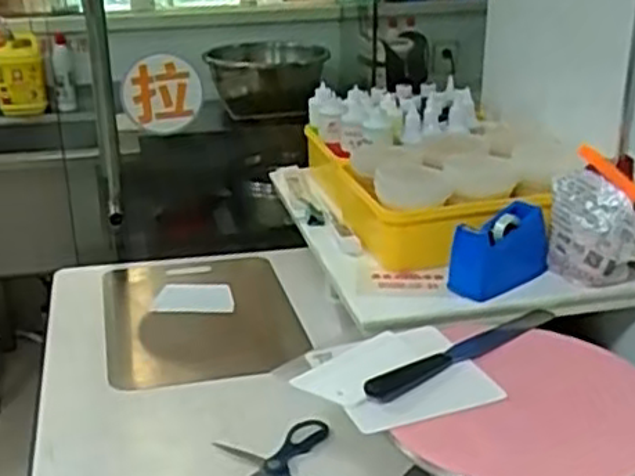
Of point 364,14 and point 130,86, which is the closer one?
point 130,86

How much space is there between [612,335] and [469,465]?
44.7 cm

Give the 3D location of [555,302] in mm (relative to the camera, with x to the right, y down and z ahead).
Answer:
(297, 80, 1039)

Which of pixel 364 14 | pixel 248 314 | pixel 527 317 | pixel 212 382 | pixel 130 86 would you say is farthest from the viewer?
pixel 364 14

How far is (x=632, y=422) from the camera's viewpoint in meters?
0.797

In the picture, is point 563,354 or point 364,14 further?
point 364,14

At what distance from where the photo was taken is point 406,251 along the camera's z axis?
109.7 centimetres

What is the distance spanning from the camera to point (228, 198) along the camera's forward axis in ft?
9.011

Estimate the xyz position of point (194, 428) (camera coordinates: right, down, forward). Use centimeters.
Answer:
(-15.1, 23.3, 101.0)

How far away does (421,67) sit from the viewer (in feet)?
7.909

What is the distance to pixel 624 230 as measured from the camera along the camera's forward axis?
1015 millimetres

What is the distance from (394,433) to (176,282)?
2.328ft

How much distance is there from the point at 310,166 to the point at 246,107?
3.736 feet

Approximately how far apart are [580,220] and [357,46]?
5.951ft

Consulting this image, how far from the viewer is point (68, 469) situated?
926 millimetres

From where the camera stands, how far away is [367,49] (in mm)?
2784

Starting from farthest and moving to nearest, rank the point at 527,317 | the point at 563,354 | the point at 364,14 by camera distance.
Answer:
1. the point at 364,14
2. the point at 527,317
3. the point at 563,354

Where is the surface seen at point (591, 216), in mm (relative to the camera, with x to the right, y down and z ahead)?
(340, -27, 1036)

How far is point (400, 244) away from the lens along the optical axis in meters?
1.099

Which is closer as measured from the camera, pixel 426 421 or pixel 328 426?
pixel 426 421

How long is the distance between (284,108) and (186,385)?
5.228 ft

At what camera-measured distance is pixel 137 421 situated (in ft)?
3.357

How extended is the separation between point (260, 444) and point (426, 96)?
686 millimetres
